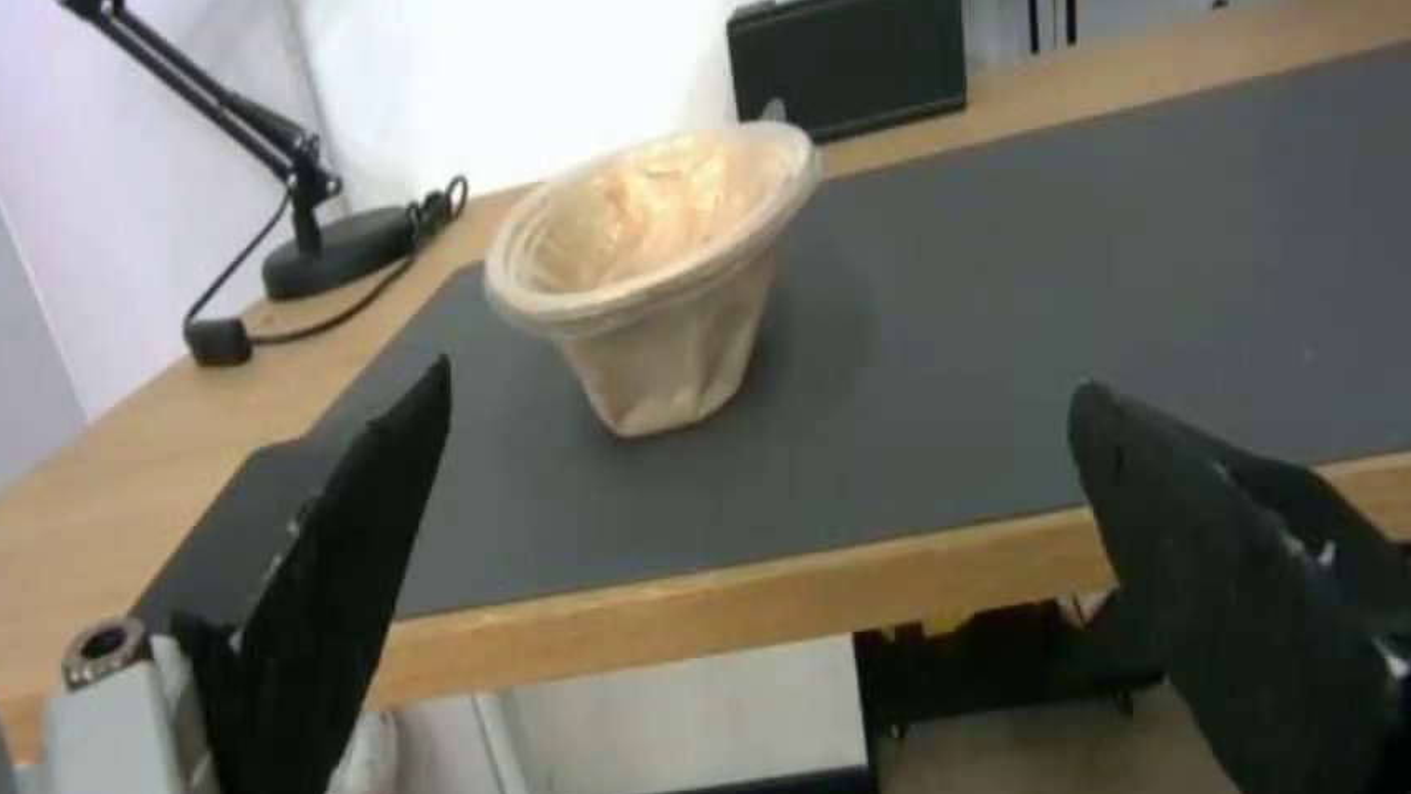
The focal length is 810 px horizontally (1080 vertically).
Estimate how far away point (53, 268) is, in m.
0.960
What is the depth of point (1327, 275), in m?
0.332
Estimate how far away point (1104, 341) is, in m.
0.332
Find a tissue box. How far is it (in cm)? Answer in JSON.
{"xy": [864, 57], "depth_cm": 67.5}
